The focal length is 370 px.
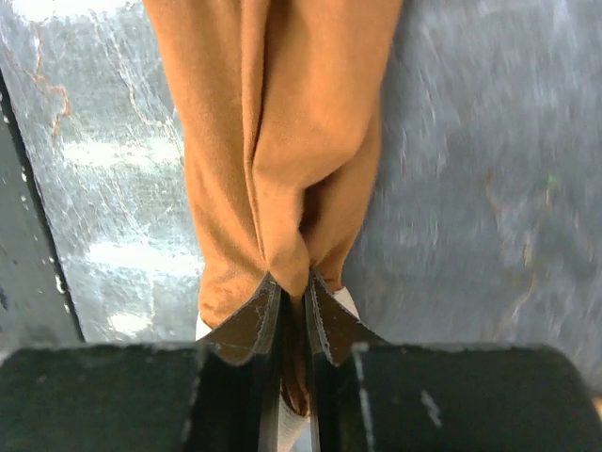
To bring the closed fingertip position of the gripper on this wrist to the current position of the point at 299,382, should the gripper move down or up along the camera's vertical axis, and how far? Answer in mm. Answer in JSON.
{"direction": "down", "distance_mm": 32}

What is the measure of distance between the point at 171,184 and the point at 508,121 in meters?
0.142

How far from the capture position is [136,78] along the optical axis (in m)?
0.161

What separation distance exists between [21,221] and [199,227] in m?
0.151

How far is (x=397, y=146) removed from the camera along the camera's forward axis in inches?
5.28

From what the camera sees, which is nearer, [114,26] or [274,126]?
[274,126]

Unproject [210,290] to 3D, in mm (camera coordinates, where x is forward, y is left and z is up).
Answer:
(164, 40, -28)

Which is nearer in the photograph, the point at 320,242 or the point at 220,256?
the point at 320,242

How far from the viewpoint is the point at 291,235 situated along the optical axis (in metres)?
0.112

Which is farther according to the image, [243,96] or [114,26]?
[114,26]

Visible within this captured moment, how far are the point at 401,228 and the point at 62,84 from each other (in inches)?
6.83

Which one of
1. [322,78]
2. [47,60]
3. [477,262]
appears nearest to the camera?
[322,78]

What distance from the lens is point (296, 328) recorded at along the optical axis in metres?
0.119

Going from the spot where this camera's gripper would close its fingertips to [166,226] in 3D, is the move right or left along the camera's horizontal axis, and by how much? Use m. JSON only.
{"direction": "left", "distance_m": 0.066}

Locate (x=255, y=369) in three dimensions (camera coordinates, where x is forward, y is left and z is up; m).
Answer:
(0.061, 0.007, -0.024)

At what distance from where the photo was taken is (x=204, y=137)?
135 mm

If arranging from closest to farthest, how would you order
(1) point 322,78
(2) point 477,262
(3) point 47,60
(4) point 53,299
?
(1) point 322,78 → (2) point 477,262 → (3) point 47,60 → (4) point 53,299

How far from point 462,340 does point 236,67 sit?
0.139 metres

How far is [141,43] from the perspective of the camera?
154mm

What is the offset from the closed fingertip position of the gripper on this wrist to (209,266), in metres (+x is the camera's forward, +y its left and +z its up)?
(0.011, 0.037, 0.004)

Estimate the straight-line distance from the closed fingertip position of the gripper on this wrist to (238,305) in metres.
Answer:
0.030

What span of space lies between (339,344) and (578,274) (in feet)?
0.345

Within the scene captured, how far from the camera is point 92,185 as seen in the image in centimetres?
19.5

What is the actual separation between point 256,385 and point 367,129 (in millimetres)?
85

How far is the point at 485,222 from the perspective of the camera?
0.133 m

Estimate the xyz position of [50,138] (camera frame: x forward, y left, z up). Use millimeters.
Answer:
(193, 132, 47)

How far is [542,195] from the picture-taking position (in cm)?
12.4
